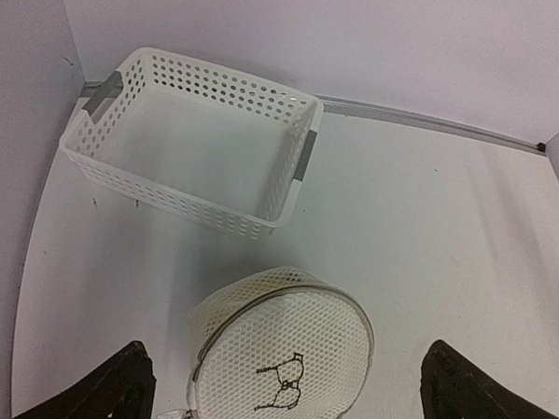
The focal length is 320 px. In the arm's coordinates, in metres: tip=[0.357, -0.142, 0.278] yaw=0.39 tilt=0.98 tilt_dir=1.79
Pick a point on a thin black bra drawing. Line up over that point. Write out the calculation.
Thin black bra drawing: pixel (289, 371)
Where the gripper would land: (245, 364)
Offset right in the picture ≈ 0.035 m
Offset up in the picture ≈ -0.005 m
Picture right, in the arm's axes = (cos(yaw), sin(yaw)) = (cos(0.39), sin(0.39)) = (0.925, 0.380)
Picture up, in the arm's axes = (-sin(yaw), cos(yaw)) = (-0.380, 0.925)
Move = offset right × picture right + offset up × picture up = 0.035 × (0.925, 0.380) + (-0.005) × (-0.380, 0.925) = (0.034, 0.009) m
New position = tip + move = (0.357, -0.142) + (0.034, 0.009) = (0.391, -0.133) m
Distance to move = √(0.034² + 0.009²) = 0.035 m
Lined up to begin with (within 0.02 m)? 0.035 ≥ 0.02, so no
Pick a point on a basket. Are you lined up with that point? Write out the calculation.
Basket: pixel (206, 141)
Where the gripper would land: (245, 364)
Offset right in the picture ≈ -0.060 m
Offset up in the picture ≈ 0.298 m
Picture right, in the arm's axes = (cos(yaw), sin(yaw)) = (cos(0.39), sin(0.39)) = (0.925, 0.380)
Picture up, in the arm's axes = (-sin(yaw), cos(yaw)) = (-0.380, 0.925)
Move = offset right × picture right + offset up × picture up = -0.060 × (0.925, 0.380) + 0.298 × (-0.380, 0.925) = (-0.169, 0.253) m
New position = tip + move = (0.357, -0.142) + (-0.169, 0.253) = (0.188, 0.111) m
Distance to move = √((-0.169)² + 0.253²) = 0.304 m
Lined up (within 0.02 m)? 0.304 ≥ 0.02, so no
